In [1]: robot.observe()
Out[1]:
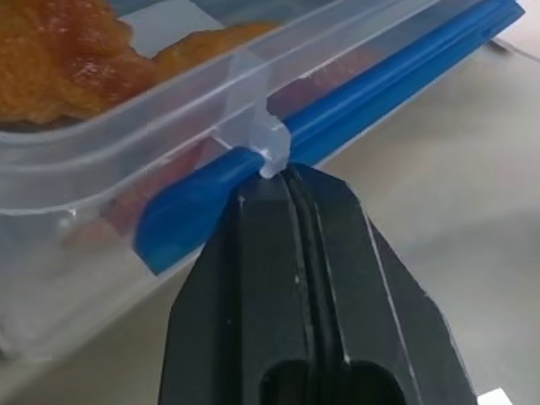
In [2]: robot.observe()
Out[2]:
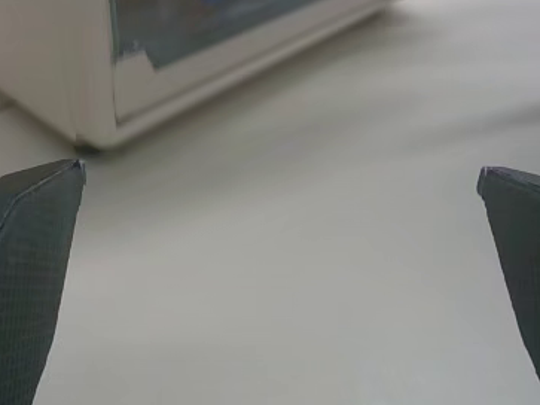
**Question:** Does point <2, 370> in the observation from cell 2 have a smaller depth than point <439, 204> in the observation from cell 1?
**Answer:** yes

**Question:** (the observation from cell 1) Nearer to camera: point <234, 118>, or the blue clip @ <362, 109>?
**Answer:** point <234, 118>

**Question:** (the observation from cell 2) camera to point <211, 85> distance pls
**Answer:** 12.1 inches

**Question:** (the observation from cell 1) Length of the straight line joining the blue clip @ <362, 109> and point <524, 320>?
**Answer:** 3.7 inches

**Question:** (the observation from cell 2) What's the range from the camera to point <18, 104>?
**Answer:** 12.7 inches

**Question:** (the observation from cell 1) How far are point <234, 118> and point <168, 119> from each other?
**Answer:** 0.5 inches

